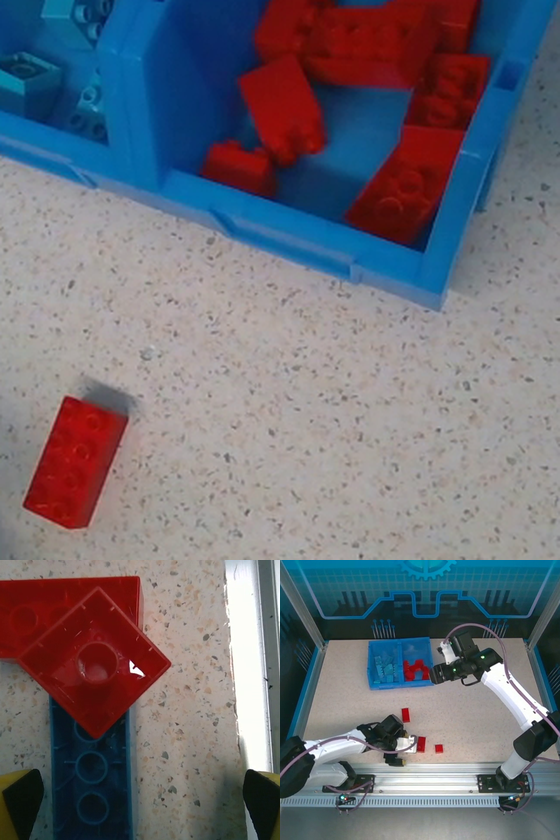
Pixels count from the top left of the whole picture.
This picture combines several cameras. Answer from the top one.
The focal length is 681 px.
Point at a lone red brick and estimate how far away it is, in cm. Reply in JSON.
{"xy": [75, 460], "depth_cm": 35.2}
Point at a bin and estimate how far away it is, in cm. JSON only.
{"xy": [314, 233], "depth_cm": 30.1}
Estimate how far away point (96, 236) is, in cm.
39.2
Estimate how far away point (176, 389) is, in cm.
36.5
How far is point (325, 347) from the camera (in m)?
0.348
